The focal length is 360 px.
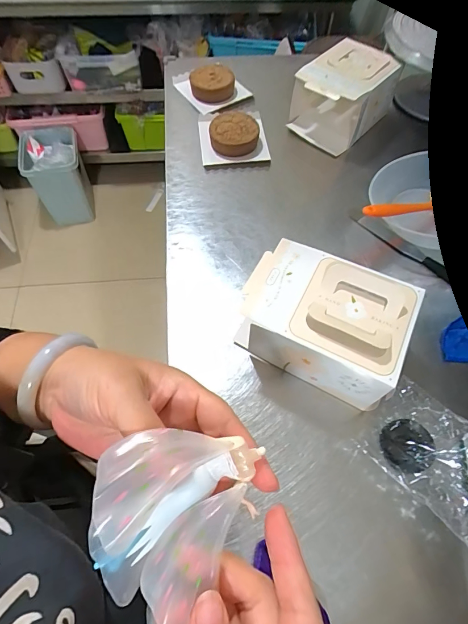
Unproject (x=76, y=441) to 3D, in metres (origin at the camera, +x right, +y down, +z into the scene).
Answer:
(-0.097, 0.080, 0.224)

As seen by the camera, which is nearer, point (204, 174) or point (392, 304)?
point (392, 304)

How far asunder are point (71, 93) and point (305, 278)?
157.4 cm

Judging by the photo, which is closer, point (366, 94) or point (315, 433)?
point (315, 433)

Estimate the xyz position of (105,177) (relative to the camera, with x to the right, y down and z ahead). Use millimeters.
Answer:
(-656, -688, 1856)

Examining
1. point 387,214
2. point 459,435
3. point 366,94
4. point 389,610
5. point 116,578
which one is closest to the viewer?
point 116,578

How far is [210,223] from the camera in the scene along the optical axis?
2.072ft

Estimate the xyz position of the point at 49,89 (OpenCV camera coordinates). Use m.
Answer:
(-0.764, -0.919, 1.503)

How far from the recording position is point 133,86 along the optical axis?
144.1 cm

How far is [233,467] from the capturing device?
0.603 feet

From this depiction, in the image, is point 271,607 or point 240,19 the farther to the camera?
point 240,19

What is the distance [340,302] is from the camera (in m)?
0.43

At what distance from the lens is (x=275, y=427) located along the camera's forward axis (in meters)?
0.47

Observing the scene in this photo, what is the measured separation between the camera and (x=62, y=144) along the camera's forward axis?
1.52 m

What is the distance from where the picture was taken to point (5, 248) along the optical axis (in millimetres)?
1571

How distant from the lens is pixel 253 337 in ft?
1.51

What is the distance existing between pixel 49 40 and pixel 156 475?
1.81 meters

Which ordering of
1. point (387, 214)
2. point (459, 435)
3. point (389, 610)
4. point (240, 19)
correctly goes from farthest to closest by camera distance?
point (240, 19) > point (387, 214) > point (459, 435) > point (389, 610)

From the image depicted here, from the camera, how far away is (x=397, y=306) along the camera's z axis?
1.404 ft

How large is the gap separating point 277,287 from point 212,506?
0.995 ft

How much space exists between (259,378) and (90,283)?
4.322ft

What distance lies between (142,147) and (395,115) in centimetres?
124.8

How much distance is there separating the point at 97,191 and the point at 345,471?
1876mm
